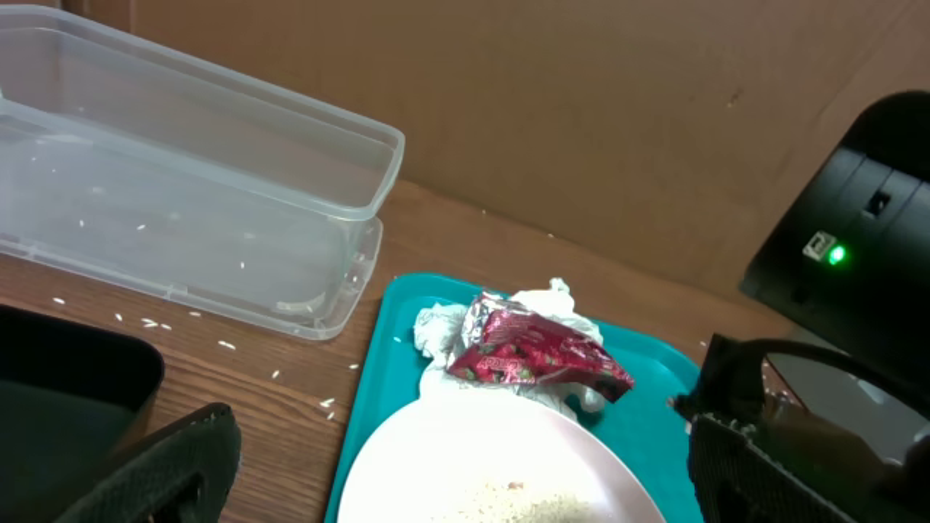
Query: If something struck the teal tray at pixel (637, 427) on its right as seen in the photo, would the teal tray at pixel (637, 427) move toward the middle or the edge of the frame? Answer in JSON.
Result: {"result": "the middle"}
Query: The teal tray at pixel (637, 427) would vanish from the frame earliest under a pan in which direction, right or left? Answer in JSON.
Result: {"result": "left"}
